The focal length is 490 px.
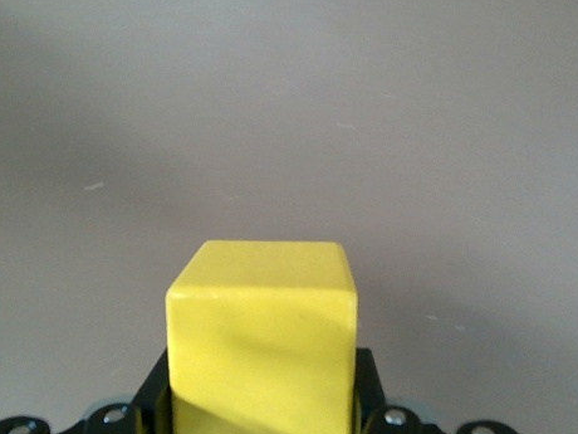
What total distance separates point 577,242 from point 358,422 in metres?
0.269

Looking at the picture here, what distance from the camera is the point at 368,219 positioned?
13.51 inches

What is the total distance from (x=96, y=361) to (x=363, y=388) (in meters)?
0.323

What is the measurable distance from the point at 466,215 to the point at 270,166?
0.141 m

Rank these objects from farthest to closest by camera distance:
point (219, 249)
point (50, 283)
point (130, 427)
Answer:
point (50, 283) → point (219, 249) → point (130, 427)

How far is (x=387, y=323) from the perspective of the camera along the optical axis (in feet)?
1.168

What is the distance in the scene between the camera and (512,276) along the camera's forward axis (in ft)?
1.106

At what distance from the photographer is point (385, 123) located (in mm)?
329

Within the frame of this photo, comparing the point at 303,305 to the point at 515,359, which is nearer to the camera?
the point at 303,305

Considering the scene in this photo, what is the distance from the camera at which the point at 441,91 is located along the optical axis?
12.60 inches

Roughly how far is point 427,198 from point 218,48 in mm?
179

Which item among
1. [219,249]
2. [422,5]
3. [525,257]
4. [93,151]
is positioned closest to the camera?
[219,249]

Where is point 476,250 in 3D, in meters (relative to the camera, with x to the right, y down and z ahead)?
(0.132, 0.024, 0.337)

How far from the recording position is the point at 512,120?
317mm

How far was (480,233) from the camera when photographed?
33.5 centimetres

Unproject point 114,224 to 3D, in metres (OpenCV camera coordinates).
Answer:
(-0.131, 0.005, 0.370)

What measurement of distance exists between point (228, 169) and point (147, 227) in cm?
7.6

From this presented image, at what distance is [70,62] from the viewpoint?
0.351 meters

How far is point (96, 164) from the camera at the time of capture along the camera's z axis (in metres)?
0.363

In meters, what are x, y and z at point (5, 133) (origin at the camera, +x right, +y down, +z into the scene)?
(-0.214, -0.063, 0.368)

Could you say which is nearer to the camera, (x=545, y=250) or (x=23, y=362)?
(x=545, y=250)

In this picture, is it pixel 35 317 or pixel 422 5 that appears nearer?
pixel 422 5

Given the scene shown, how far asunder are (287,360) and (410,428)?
34 millimetres
